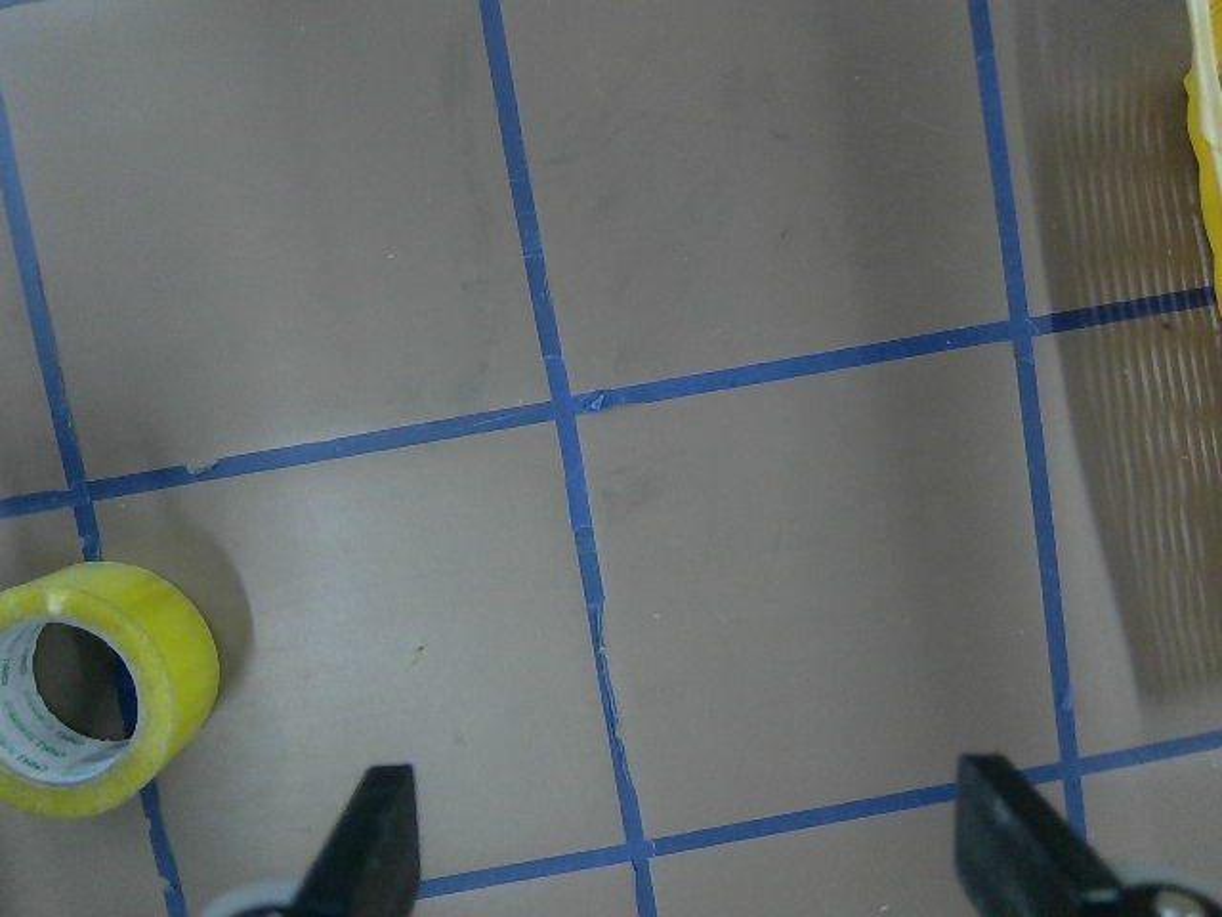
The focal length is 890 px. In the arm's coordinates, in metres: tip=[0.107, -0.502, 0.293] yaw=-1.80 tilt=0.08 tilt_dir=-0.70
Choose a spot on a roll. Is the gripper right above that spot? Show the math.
Roll: at (62, 772)
Going straight down, the gripper lands at: (618, 549)
Offset right in the picture ~ -0.270 m
Offset up in the picture ~ -0.097 m
Picture right, in the arm's axes = (cos(yaw), sin(yaw)) = (cos(-1.80), sin(-1.80)) = (-0.227, -0.974)
Picture up, in the arm's axes = (-sin(yaw), cos(yaw)) = (0.974, -0.227)
Move = offset right * picture right + offset up * picture up = -0.270 * (-0.227, -0.974) + (-0.097) * (0.974, -0.227) = (-0.033, 0.285) m
New position = tip + move = (0.107, -0.502) + (-0.033, 0.285) = (0.074, -0.217) m
Length of the move = sqrt((-0.033)**2 + 0.285**2) = 0.287 m
Lined up (within 0.02 m)? 0.287 >= 0.02, so no
